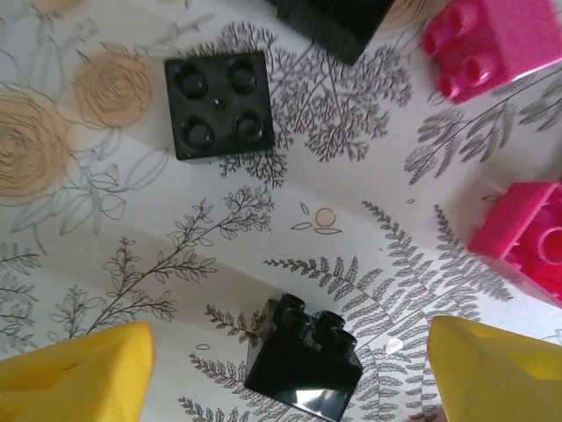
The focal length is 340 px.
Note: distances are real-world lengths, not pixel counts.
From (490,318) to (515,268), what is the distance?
37mm

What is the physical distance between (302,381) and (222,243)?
5.5 cm

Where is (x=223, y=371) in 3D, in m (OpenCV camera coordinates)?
(-0.023, 0.062, 0.131)

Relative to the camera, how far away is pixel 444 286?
134mm

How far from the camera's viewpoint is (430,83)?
0.422ft

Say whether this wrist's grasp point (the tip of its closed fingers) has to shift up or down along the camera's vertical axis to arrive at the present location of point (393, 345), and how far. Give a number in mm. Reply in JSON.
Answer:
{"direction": "down", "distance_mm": 19}

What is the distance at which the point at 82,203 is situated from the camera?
0.409ft

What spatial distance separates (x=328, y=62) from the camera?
0.126 m

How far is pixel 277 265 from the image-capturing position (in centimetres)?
13.0

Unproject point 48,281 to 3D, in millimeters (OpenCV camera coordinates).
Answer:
(-88, 26, 126)

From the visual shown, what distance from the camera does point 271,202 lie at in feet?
0.421

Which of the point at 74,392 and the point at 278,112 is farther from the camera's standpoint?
the point at 278,112

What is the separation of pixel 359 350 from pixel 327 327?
0.030 meters

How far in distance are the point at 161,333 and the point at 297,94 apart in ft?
0.339

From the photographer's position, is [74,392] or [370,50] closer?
[74,392]

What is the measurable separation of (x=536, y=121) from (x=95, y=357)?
16.4 cm

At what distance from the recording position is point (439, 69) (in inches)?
5.02

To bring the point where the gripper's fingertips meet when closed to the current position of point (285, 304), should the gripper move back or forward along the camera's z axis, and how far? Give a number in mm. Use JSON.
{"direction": "forward", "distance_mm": 27}

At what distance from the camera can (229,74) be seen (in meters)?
0.102

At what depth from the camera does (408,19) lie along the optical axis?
0.415 ft

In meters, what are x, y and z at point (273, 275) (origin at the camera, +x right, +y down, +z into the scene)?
(-0.004, 0.024, 0.130)

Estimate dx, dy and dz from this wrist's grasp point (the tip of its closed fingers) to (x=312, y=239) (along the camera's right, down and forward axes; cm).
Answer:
(0.9, -2.4, 3.6)

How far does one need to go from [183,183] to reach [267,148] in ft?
0.123

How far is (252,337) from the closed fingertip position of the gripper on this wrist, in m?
0.043
